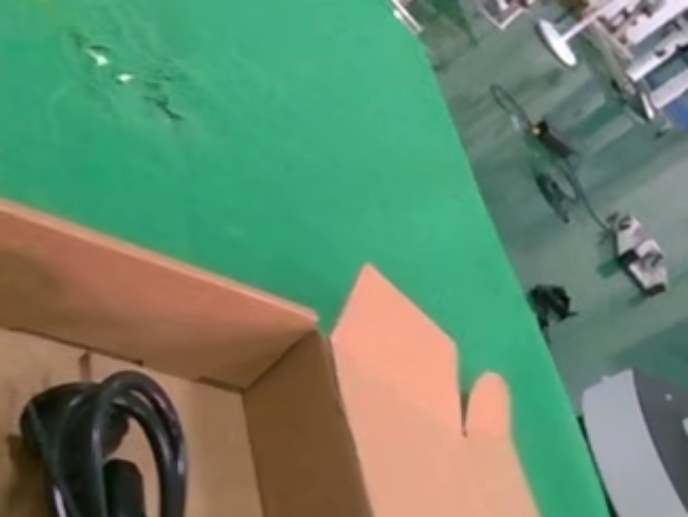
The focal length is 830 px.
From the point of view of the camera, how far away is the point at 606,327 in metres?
3.26

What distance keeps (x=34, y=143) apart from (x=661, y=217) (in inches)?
185.62

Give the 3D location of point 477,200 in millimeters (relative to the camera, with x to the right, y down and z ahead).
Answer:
(109, -48, 724)

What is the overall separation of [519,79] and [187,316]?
13.790 ft

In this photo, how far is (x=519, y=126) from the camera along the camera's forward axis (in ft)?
12.83

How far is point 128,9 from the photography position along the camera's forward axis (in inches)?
19.13

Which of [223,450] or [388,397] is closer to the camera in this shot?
[223,450]

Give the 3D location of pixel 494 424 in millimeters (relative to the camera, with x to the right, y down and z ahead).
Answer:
(90, 102, 521)

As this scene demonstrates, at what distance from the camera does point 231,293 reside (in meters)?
0.32

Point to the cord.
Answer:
(102, 507)

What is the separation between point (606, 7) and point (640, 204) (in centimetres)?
158.0

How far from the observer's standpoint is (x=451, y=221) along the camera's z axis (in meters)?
0.66

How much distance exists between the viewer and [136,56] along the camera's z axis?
0.47 m

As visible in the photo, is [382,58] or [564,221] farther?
[564,221]

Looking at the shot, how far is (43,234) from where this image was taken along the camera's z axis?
0.27 meters

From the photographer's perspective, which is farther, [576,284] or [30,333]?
[576,284]

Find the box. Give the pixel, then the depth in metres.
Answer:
(94, 295), 0.299 metres

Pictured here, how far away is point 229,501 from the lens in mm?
335

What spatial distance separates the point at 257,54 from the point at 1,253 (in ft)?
1.13
